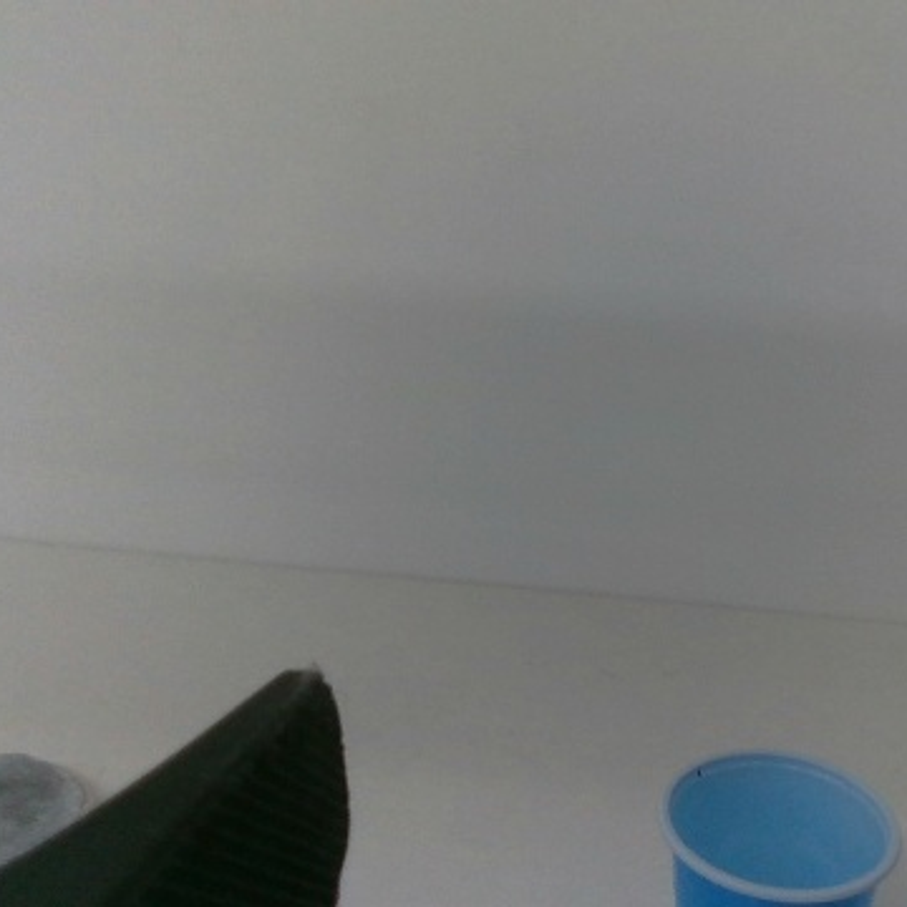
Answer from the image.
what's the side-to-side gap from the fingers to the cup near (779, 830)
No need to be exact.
I'd say 42 mm right.

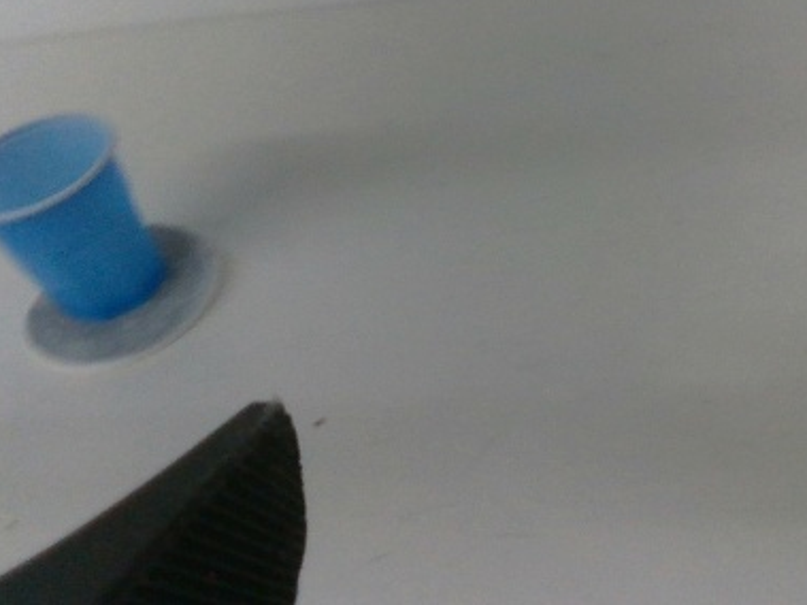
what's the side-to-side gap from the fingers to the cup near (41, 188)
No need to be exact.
I'd say 223 mm left.

